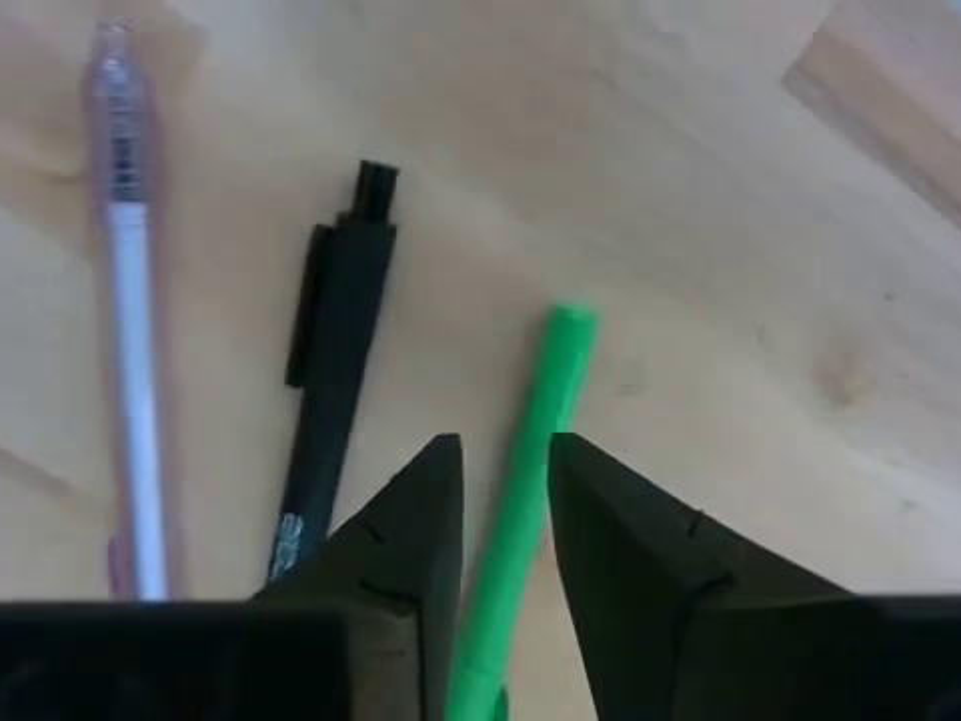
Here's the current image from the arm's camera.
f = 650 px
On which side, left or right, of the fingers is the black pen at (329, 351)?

That's left.

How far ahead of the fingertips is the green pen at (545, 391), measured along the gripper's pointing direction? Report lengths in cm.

Around 1.2cm forward.

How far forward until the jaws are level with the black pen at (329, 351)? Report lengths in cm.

The black pen at (329, 351) is 1.0cm ahead.

